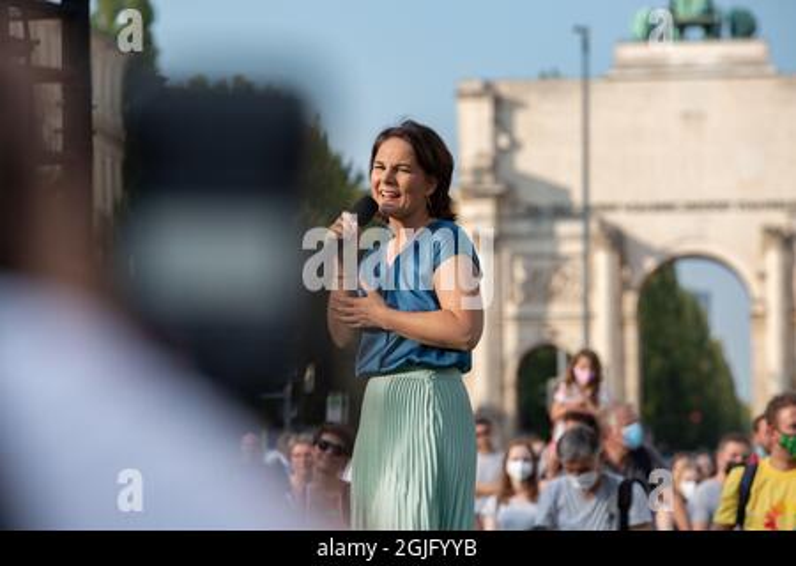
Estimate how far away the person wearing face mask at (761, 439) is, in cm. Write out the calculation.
Edge pixels: (758, 415), (761, 458)
Physical size ≈ 21.8 cm
Size in the image = √((761 - 758)² + (458 - 415)²) = 43 px
Focal length ≈ 2550 px
Distance from the camera = focal length × physical size / size in the image = 2550 × 21.8 / 43 = 1292.8 cm
